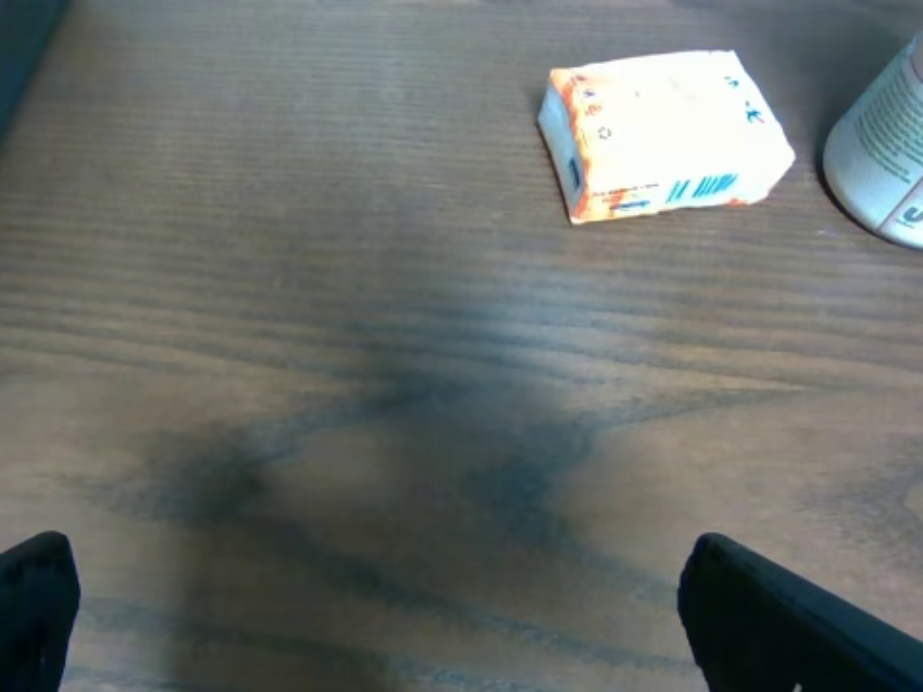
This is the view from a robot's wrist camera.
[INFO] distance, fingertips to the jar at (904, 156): 228 millimetres
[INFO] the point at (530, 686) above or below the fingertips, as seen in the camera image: below
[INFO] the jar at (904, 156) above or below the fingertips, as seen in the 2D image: above
